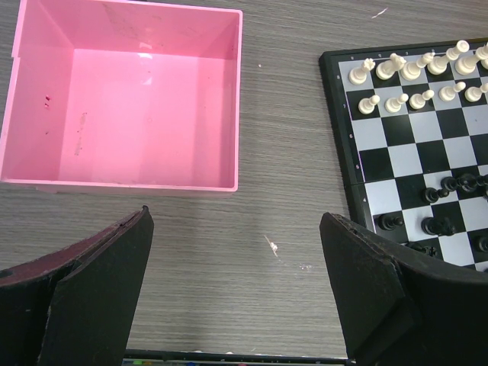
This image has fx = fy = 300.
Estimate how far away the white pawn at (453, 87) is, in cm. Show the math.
Physical size ~ 2.3 cm
Edges: (442, 98), (459, 82)
Apparent size = sqrt((459 - 442)**2 + (98 - 82)**2) = 23 px
Distance from the camera = focal length * physical size / apparent size = 300 * 2.3 / 23 = 30.0 cm
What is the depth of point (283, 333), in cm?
27.7
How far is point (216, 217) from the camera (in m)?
0.286
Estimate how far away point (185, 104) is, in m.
0.299
